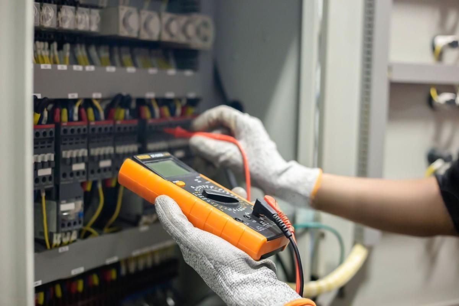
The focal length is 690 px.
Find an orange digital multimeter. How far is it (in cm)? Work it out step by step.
Position in the image: (203, 202)
Opposite edges: (124, 160), (283, 247)
Size in the image = sqrt((283 - 124)^2 + (247 - 160)^2) = 181 px
True size ≈ 16.5 cm
Distance = focal length * true size / size in the image = 690 * 16.5 / 181 = 62.9 cm
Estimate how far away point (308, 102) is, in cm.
81.7
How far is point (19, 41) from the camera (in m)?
0.56
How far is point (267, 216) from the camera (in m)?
0.61
